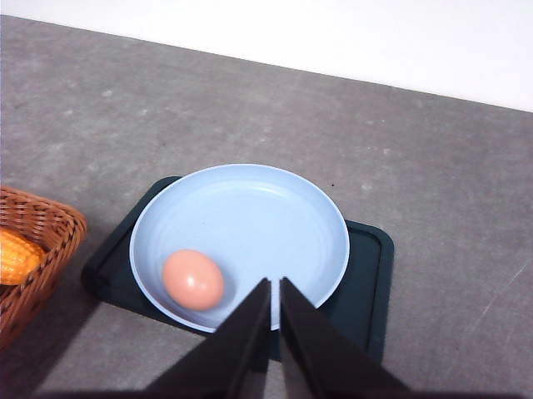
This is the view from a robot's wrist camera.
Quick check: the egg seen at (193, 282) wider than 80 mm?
no
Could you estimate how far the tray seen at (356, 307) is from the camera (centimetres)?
I'd estimate 33.2 cm.
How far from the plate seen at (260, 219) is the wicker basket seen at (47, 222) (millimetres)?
191 mm or so.
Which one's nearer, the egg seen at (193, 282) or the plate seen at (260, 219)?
That would be the egg.
